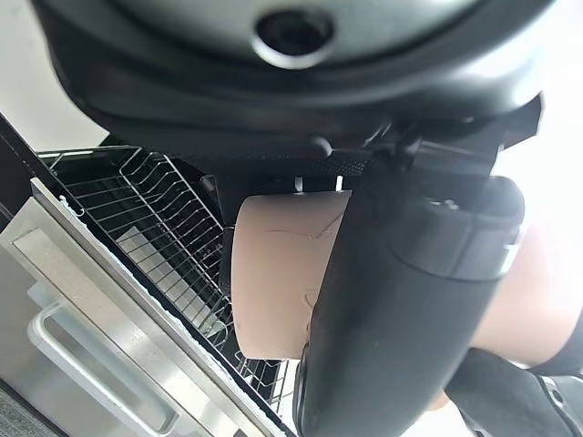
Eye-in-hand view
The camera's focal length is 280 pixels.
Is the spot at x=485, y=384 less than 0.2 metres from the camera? Yes.
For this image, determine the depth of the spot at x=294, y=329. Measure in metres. 0.101 metres.
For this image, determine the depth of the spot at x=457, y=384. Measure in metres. 0.103 metres.
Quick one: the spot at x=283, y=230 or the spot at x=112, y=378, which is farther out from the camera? The spot at x=112, y=378.
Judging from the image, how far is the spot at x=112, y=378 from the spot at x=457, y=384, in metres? 0.338 metres.
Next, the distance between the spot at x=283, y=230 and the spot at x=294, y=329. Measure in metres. 0.036 metres.
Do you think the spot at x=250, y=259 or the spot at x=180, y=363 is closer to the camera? The spot at x=250, y=259.
